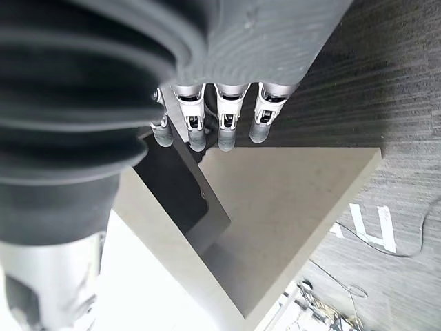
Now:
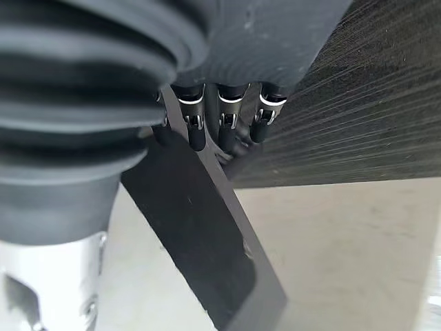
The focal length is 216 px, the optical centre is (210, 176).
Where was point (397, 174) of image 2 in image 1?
[346, 143]
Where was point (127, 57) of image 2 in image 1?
on the gripper
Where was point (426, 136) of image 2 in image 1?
[367, 115]
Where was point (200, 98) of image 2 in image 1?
on the gripper
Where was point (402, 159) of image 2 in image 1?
[349, 132]
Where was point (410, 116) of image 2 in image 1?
[355, 98]
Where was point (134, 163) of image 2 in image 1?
on the gripper
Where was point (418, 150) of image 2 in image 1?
[361, 126]
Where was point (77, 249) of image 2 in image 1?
on the gripper
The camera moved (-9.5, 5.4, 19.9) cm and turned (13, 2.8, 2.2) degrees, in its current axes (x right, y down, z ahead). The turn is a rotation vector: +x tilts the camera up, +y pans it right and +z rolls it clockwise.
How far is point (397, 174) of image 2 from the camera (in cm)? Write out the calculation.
Match in image 1: (346, 143)
Lens distortion: small
With the camera's turn undone = (346, 143) rotated by (-13, -2.8, -2.2) degrees = (330, 188)
Parallax in x = 330 - 397 = -67 px
Pixels from centre = 330 - 210 = 120 px
Depth = (focal length * move right - pixels from centre * move ahead) / parallax = (216 * (-9.5) - 120 * 19.9) / (-67) = (-2052 - 2388) / (-67) = -4440 / (-67) = 66.3 cm
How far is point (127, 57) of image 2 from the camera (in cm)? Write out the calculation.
Match in image 1: it moves with the camera, so can't triangulate
Estimated depth ≈ 5.3 cm
